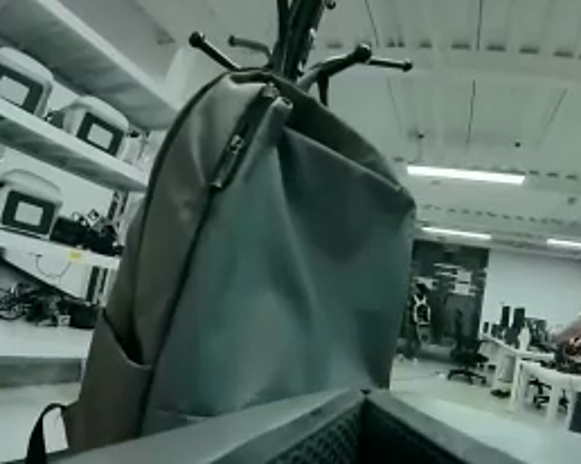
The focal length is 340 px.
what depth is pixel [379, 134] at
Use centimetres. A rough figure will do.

around 346 centimetres

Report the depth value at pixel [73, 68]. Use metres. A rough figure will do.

around 1.49 metres

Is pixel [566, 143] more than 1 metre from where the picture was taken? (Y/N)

Y

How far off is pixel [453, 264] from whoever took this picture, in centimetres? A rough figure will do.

around 423 centimetres

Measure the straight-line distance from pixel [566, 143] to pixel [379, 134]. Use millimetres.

around 1901 millimetres

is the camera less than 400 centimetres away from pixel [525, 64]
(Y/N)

Y

